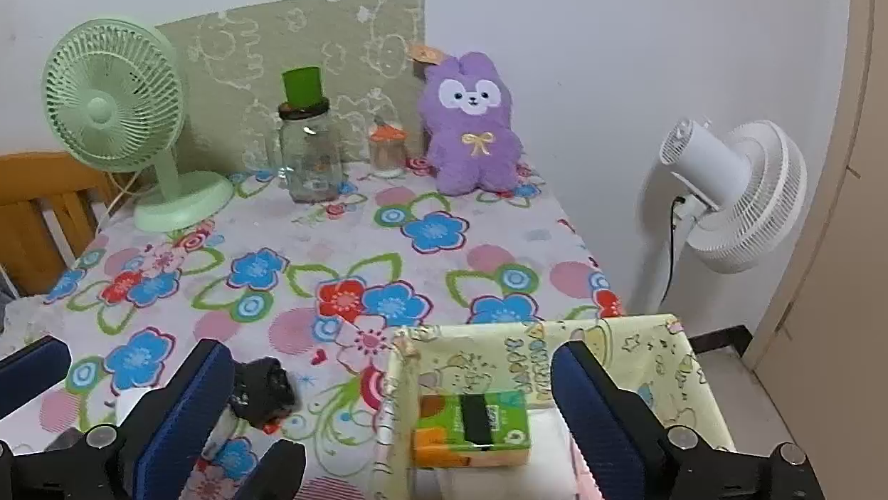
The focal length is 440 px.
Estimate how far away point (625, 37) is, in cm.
63.1
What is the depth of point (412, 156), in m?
0.738
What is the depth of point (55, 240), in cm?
79.8
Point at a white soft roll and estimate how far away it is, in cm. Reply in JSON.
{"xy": [474, 495], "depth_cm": 22.8}
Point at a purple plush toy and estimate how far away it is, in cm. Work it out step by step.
Pixel: (467, 102)
Endpoints: (429, 131), (510, 118)
Size in pixels = √((510 - 429)² + (131 - 118)²) = 82 px
Real size ≈ 12.0 cm
Depth = focal length · real size / size in pixels = 440 · 12.0 / 82 = 64.4 cm
